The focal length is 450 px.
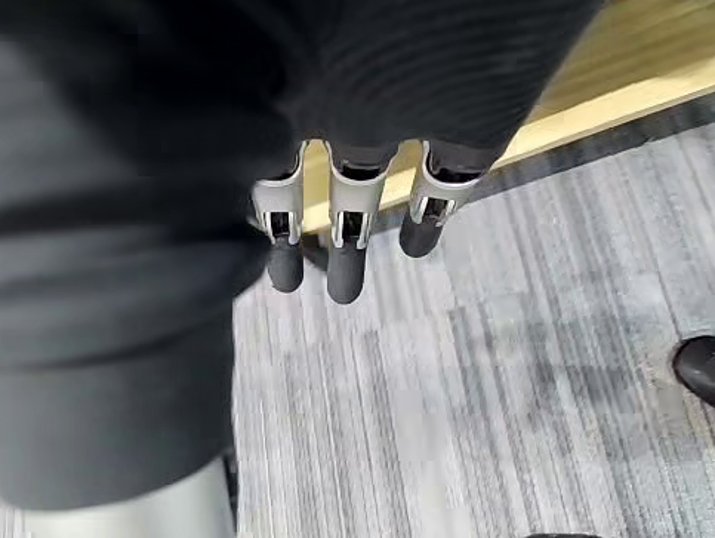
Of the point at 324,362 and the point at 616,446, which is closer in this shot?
the point at 616,446

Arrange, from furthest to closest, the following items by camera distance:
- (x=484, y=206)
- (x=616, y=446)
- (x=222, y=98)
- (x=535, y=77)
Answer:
1. (x=484, y=206)
2. (x=616, y=446)
3. (x=535, y=77)
4. (x=222, y=98)

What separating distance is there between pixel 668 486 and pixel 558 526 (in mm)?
120

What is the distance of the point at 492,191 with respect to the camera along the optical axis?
64.6cm

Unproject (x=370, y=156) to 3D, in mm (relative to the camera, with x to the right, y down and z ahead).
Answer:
(3, -29, 119)

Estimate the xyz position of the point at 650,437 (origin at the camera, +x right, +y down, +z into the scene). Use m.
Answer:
(0.318, 0.186, 0.507)

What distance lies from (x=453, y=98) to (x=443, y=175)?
0.05 meters

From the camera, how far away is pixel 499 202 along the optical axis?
25.16 inches

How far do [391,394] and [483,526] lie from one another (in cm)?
19.2

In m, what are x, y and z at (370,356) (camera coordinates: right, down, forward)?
(0.018, 0.127, 0.643)

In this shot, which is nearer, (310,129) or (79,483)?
(79,483)

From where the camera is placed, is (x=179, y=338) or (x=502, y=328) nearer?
(x=179, y=338)

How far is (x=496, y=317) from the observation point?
597 millimetres

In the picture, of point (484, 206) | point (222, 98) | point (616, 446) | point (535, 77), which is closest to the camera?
point (222, 98)

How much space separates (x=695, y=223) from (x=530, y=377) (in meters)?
0.25

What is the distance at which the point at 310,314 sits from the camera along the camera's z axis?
69.9 centimetres

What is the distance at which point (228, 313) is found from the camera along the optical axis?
6.1cm

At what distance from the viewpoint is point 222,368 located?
0.206ft

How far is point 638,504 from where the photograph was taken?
1.620ft

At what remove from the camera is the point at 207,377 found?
5.9cm

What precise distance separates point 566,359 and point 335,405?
307 mm

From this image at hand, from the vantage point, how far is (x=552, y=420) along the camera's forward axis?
54.3cm

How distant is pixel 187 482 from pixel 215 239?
34mm
